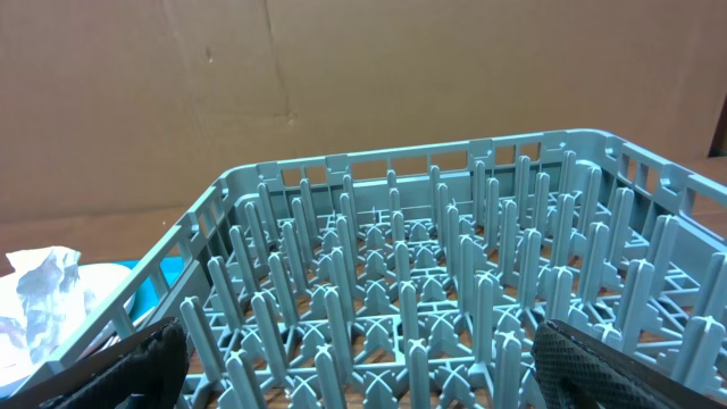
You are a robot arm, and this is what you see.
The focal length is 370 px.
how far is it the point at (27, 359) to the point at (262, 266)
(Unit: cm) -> around 22.7 cm
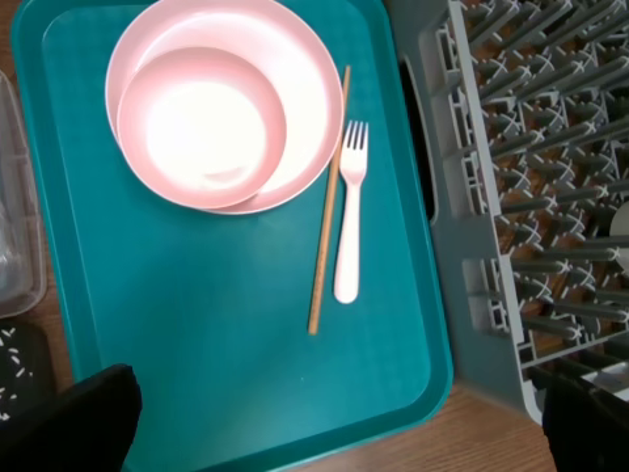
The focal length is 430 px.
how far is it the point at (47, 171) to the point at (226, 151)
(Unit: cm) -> around 13.1 cm
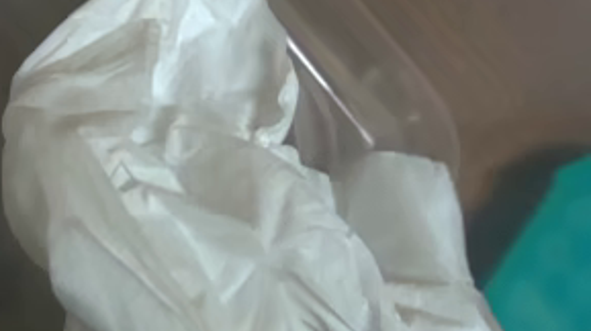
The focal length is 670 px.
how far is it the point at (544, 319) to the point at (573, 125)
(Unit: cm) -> around 6.3 cm
